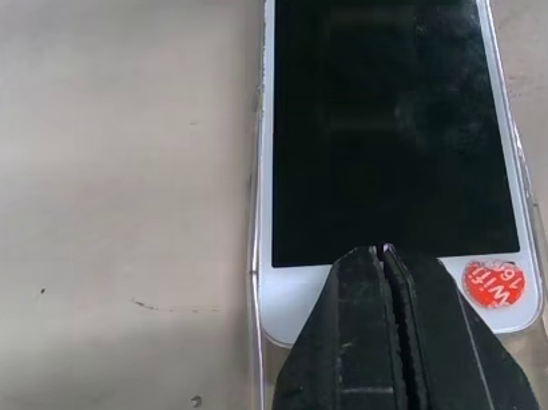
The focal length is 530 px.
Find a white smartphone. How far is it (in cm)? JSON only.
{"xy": [388, 136], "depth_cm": 11.9}
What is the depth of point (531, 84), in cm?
13.3
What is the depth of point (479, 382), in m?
0.06
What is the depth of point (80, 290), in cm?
11.7
